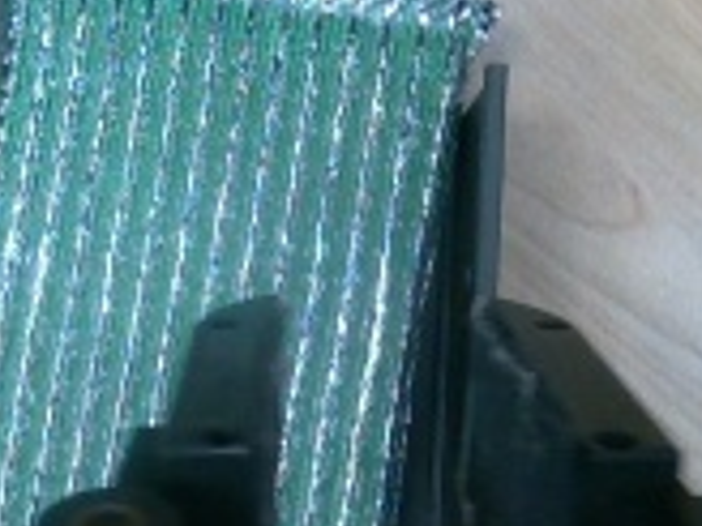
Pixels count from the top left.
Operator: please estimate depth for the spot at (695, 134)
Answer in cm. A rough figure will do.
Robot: Looks like 19 centimeters.
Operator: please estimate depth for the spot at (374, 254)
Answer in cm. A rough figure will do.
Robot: Looks like 16 centimeters.
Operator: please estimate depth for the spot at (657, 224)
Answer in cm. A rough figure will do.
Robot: Looks like 19 centimeters.
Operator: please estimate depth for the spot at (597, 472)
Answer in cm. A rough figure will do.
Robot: Looks like 7 centimeters.
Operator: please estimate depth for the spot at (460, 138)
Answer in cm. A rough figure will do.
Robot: Looks like 16 centimeters.
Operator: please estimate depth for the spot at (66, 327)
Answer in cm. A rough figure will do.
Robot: Looks like 16 centimeters.
